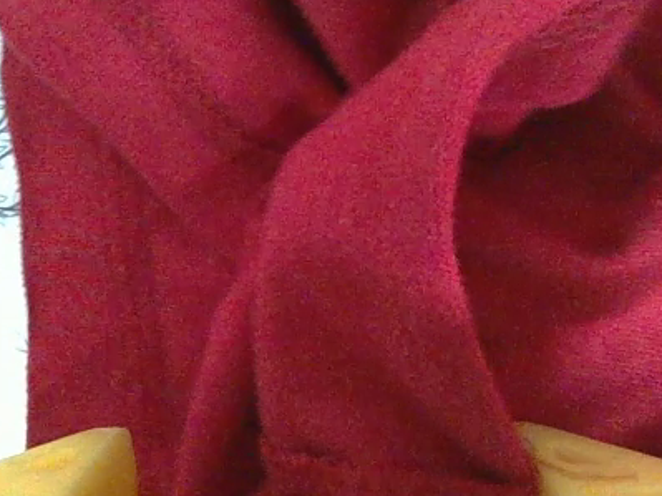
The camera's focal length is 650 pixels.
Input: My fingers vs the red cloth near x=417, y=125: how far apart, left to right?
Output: For the red cloth near x=417, y=125: 1.2cm right.
